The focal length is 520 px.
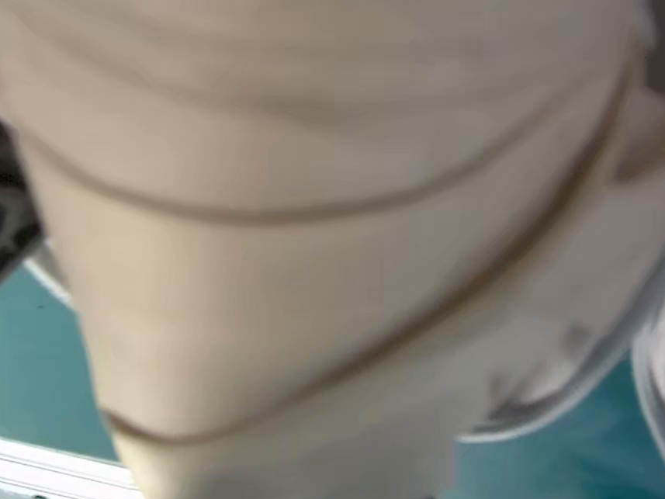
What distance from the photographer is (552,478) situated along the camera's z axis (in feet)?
0.546

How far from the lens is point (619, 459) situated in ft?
0.503

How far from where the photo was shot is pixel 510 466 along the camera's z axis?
0.535ft

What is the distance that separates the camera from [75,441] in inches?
6.98

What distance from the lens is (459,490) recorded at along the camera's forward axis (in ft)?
0.582
